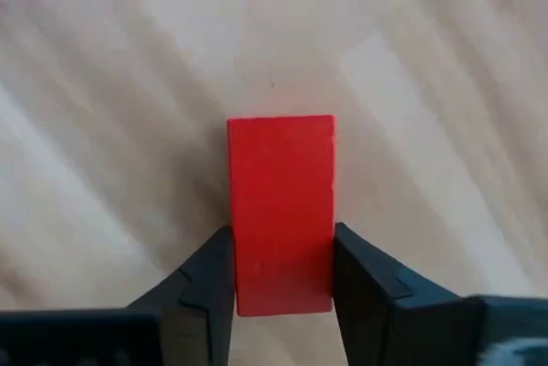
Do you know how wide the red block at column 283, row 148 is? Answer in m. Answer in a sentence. The real width of the red block at column 283, row 148 is roughly 0.028 meters.
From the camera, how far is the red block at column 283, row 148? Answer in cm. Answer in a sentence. From the viewpoint of this photo, the red block at column 283, row 148 is 8.8 centimeters away.
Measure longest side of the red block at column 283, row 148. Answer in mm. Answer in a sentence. The longest side of the red block at column 283, row 148 is approximately 56 millimeters.
